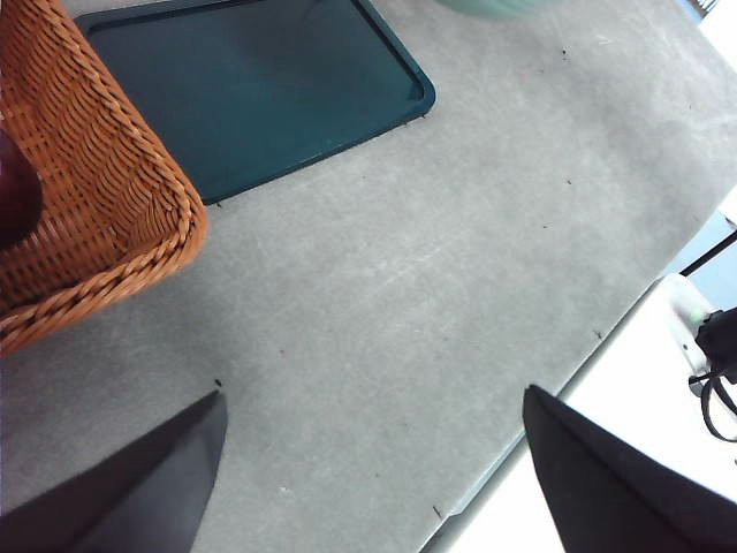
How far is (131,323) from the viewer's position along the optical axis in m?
0.30

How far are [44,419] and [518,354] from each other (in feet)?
1.03

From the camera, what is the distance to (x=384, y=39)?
49.3 cm

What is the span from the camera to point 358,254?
0.39m

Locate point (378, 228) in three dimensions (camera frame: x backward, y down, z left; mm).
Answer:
(-404, -38, -1)

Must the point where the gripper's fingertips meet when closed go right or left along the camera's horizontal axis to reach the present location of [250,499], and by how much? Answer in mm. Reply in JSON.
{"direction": "left", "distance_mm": 72}

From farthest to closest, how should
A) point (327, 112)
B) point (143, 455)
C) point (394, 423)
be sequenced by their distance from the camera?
1. point (327, 112)
2. point (394, 423)
3. point (143, 455)

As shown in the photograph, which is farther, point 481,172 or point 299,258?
point 481,172

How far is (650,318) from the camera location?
490mm

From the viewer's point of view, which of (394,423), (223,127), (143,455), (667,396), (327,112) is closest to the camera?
(143,455)

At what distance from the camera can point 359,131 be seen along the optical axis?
1.416ft

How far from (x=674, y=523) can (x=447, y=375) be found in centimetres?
30.9

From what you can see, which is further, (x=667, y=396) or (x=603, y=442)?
(x=667, y=396)

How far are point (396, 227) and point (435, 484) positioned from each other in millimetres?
189

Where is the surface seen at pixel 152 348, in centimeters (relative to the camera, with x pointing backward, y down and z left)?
(-30.3, 4.1, 13.0)

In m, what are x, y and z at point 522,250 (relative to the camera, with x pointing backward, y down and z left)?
(-0.459, -0.023, -0.127)

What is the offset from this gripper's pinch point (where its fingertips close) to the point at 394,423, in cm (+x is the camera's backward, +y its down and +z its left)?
(-22.2, 6.7, -1.0)

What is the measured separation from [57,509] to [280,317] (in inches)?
10.54

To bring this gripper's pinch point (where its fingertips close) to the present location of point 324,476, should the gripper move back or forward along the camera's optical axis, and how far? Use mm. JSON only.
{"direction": "forward", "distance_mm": 190}

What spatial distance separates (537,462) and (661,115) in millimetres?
671

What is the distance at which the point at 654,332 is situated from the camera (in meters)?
0.48

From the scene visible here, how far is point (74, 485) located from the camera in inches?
3.21

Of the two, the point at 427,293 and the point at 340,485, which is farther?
the point at 427,293

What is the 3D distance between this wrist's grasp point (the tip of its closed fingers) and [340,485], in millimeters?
216

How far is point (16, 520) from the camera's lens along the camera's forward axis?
2.86 inches

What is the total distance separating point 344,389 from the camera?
34.0cm

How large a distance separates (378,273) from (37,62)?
0.25 meters
